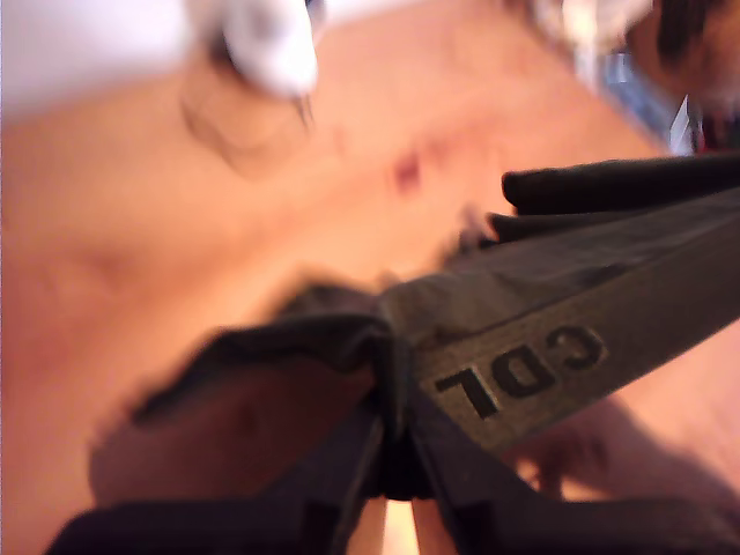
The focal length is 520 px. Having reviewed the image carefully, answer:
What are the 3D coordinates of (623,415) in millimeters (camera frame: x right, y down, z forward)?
(206, 110, 450)

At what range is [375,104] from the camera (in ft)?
1.823

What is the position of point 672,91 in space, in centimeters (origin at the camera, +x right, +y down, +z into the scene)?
(43.9, -29.9, 79.8)

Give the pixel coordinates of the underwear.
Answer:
(578, 313)

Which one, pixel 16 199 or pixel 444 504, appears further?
pixel 16 199

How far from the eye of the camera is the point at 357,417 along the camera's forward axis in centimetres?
10.8

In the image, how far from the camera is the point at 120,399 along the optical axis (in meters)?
0.366

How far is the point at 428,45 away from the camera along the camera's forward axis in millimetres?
620

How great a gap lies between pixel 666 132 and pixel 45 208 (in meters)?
0.965

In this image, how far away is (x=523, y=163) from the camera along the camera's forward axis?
56.6 centimetres

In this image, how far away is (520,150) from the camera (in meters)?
0.574

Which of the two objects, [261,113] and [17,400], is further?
[261,113]

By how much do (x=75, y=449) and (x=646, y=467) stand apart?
430 millimetres

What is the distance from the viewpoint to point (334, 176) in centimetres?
50.0

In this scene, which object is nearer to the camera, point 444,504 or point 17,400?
point 444,504

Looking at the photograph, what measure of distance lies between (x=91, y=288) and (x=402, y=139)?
321mm

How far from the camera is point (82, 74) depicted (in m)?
0.466

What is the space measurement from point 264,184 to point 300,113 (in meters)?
0.098
